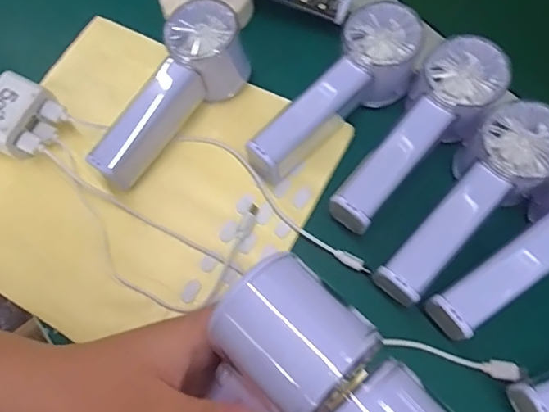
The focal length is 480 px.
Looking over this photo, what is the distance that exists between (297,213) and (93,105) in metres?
0.210

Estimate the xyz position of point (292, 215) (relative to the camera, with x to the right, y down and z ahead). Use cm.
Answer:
(1.2, 0.7, 36.0)

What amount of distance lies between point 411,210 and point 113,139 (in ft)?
0.727

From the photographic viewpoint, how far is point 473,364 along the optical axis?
327 mm

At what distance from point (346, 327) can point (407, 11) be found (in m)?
0.247

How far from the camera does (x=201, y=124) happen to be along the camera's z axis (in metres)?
0.387

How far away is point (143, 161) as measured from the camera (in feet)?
1.179

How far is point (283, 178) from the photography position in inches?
14.37

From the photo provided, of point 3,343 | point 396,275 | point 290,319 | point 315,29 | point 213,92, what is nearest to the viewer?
point 290,319

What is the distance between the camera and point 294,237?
1.167 feet

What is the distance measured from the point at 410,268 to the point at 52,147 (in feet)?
0.913

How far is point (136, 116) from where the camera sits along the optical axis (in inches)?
13.40

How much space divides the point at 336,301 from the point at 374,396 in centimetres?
4.0

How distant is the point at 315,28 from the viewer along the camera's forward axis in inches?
17.82

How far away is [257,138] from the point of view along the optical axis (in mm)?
343

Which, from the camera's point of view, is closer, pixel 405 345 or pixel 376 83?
pixel 405 345

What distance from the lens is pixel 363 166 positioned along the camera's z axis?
1.113 feet

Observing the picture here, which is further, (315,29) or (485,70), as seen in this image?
(315,29)

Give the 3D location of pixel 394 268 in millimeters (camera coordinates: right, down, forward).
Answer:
(75, 40, 315)

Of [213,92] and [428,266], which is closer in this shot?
[428,266]

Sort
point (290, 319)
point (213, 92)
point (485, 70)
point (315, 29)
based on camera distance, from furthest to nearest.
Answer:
point (315, 29) → point (213, 92) → point (485, 70) → point (290, 319)

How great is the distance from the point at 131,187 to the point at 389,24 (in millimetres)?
223

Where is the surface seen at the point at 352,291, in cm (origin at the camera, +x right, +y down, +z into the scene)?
(5.3, 5.9, 34.0)
